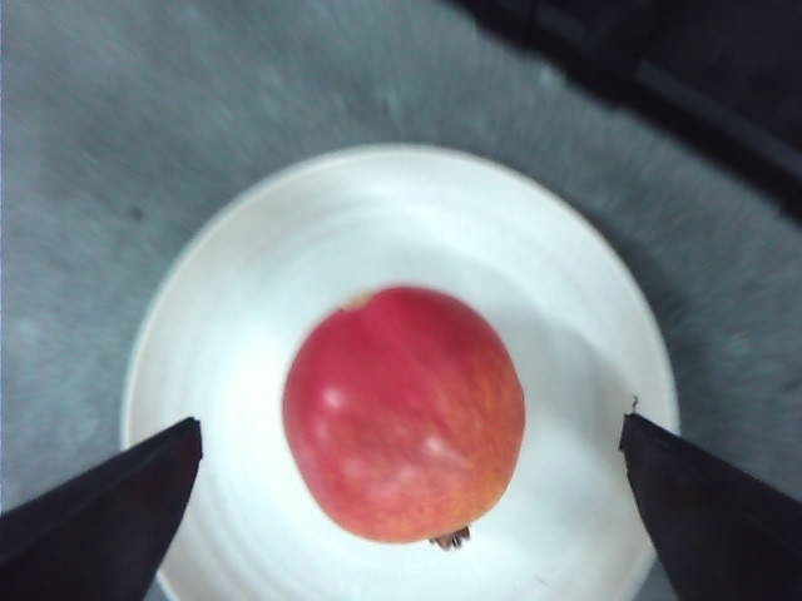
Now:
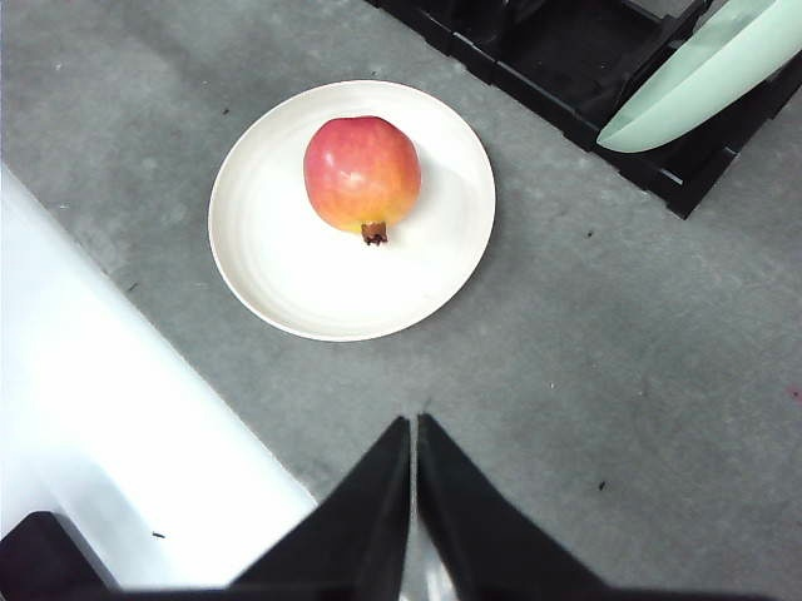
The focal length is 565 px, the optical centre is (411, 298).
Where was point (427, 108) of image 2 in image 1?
[505, 196]
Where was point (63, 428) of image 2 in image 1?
out of view
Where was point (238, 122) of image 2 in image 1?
[160, 236]
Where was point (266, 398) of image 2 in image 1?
out of view
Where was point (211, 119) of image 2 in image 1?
[113, 232]
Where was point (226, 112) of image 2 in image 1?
[137, 215]
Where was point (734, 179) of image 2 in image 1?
out of view
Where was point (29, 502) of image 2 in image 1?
out of view
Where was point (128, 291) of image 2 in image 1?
hidden
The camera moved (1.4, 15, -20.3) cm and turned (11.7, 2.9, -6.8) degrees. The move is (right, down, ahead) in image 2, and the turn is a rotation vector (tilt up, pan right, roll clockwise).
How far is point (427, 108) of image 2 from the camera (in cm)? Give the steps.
Match in image 1: (505, 196)
Lens distortion: small
With the camera's turn undone = (505, 196) rotated by (-11.7, -2.9, 6.8) degrees = (479, 322)
Parallax in y = 322 − 108 = 214 px
Pixels from centre = 322 − 298 = 24 px
Depth = (focal length × move down − pixels from centre × move ahead) / parallax = (565 × 15 − 24 × (-20.3)) / 214 = (8475 − (-487.2)) / 214 = 8962.2 / 214 = 41.9 cm
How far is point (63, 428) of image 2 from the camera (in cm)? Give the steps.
Match in image 1: out of view, so can't triangulate
Depth ≈ 38.4 cm
